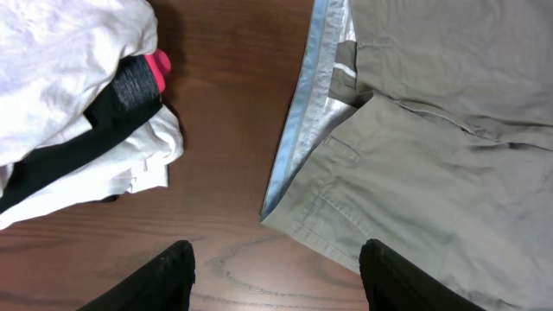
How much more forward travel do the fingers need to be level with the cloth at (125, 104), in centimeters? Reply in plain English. To be level with the cloth at (125, 104), the gripper must still advance 18.5 centimeters.
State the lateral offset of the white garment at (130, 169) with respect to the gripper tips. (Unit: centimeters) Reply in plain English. The left/right gap between the gripper fingers and the white garment at (130, 169) measures 15.7 centimeters left.
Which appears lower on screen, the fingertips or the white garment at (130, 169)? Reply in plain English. The fingertips are lower in the camera image.
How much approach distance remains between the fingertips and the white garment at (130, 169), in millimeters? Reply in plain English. Along the tool axis, the white garment at (130, 169) sits beyond the tool tip by 186 millimeters.
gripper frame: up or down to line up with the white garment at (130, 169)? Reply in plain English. In the gripper's frame, the vertical direction toward the white garment at (130, 169) is down.
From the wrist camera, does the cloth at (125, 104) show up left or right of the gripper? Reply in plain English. From the hand's current position, the cloth at (125, 104) is to the left.
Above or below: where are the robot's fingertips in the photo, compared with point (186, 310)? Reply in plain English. In the photo, the robot's fingertips are above point (186, 310).
